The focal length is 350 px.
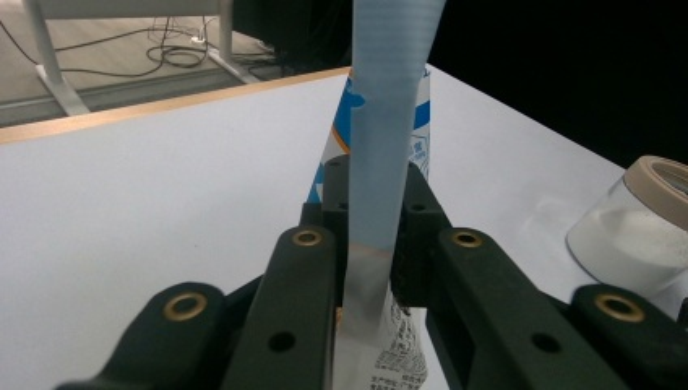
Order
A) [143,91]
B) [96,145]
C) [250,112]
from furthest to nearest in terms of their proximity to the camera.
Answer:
1. [143,91]
2. [250,112]
3. [96,145]

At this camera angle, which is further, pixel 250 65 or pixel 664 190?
pixel 250 65

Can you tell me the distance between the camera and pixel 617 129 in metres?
0.844

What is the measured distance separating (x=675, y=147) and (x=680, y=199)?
2.658ft

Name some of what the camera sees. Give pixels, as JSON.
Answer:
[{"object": "pouch", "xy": [382, 161]}]

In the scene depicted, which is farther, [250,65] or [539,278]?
[250,65]

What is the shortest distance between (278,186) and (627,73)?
0.897 meters

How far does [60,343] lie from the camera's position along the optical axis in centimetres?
16.5

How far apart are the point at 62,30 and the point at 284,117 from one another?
205.3 cm

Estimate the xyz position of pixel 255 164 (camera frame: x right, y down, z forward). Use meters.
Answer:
(-0.074, -0.025, 0.300)

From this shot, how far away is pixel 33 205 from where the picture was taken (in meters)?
0.218

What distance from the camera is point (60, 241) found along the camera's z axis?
0.204m

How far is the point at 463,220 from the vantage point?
1.022ft

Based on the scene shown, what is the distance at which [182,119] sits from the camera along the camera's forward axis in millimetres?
324

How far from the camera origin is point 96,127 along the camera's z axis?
288 millimetres

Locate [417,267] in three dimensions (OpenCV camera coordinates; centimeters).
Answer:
(1.8, 1.7, 8.2)

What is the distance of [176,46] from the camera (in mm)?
1891

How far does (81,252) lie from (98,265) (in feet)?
0.047
